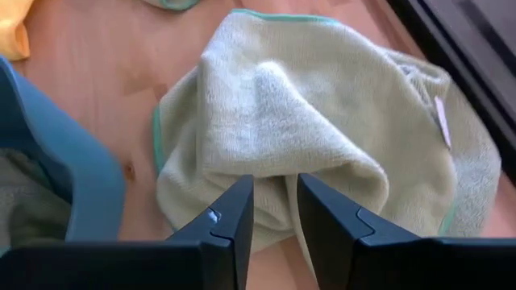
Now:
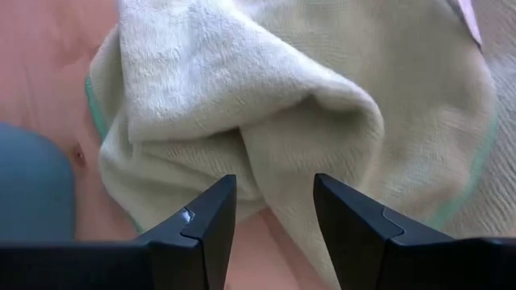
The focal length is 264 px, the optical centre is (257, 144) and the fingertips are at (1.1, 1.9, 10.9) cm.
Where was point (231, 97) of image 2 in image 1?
[293, 155]
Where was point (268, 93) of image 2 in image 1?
[320, 157]
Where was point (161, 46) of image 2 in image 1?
[236, 103]
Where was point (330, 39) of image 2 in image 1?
[353, 123]
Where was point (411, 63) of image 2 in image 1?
[404, 149]
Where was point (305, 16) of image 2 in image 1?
[339, 103]
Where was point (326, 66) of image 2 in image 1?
[357, 145]
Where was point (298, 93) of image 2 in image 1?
[341, 161]
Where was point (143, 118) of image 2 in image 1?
[221, 156]
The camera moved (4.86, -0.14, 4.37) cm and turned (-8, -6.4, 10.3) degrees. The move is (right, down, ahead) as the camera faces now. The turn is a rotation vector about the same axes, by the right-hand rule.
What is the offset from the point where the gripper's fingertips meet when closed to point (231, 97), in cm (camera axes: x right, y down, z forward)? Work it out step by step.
Match in image 1: (293, 155)
Lens distortion: small
Corrected for the turn = (293, 155) rotated by (8, 6.4, -10.3) degrees = (322, 109)
Disparity in x = 322 - 231 = 91 px
Pixels from centre = 322 - 257 = 65 px
Depth = (focal length * move right - pixels from centre * move ahead) / disparity = (264 * 4.86 - 65 * 4.37) / 91 = (1283.04 - 284.05) / 91 = 998.99 / 91 = 11.0 cm
Right of the camera = (x - centre x) * depth / focal length = (231 - 257) * 11.0 / 264 = -1.1 cm
Down from the camera = (y - centre y) * depth / focal length = (97 - 144) * 11.0 / 264 = -2.0 cm
Offset = (right, down, depth) - fingertips = (-1.1, -2.0, 11.0) - (1.1, 1.9, 10.9) = (-2.2, -3.9, 0.1) cm
Would closing now pinch that exact spot? no
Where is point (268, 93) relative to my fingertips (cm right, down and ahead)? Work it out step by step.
Match in image 1: (320, 157)
Lens distortion: small
Corrected for the turn = (320, 157) rotated by (8, 6.4, -10.3) degrees = (351, 105)
Disparity in x = 351 - 268 = 83 px
Pixels from centre = 351 - 257 = 94 px
Depth = (focal length * move right - pixels from centre * move ahead) / disparity = (264 * 4.86 - 94 * 4.37) / 83 = (1283.04 - 410.78) / 83 = 872.26 / 83 = 10.5 cm
Right of the camera = (x - centre x) * depth / focal length = (268 - 257) * 10.5 / 264 = 0.4 cm
Down from the camera = (y - centre y) * depth / focal length = (93 - 144) * 10.5 / 264 = -2.0 cm
Offset = (right, down, depth) - fingertips = (0.4, -2.0, 10.5) - (1.1, 1.9, 10.9) = (-0.7, -3.9, -0.4) cm
Would closing now pinch that exact spot? no
